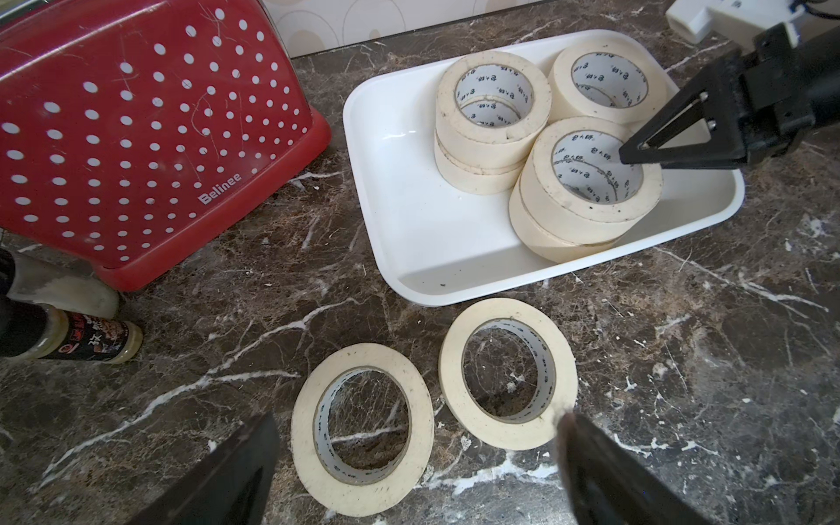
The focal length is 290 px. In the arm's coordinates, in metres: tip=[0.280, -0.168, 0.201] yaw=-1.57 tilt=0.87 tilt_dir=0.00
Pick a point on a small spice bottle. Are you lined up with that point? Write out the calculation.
Small spice bottle: at (90, 340)
Going straight down, the gripper lands at: (418, 408)
Gap right in the picture ≈ -0.279 m
Gap up in the picture ≈ 0.051 m
Picture right, in the arm's axes = (cos(yaw), sin(yaw)) = (cos(-1.57), sin(-1.57)) = (0.001, -1.000)
Picture up, in the arm's axes = (-sin(yaw), cos(yaw)) = (1.000, 0.001)
Move = gap right * picture right + gap up * picture up = -0.279 * (0.001, -1.000) + 0.051 * (1.000, 0.001) = (0.051, 0.279) m
Target = tip + move = (0.280, -0.168) + (0.051, 0.279) = (0.331, 0.111) m
Length of the move = sqrt(0.051^2 + 0.279^2) = 0.284 m
Lined up (within 0.02 m)? 0.284 >= 0.02, so no
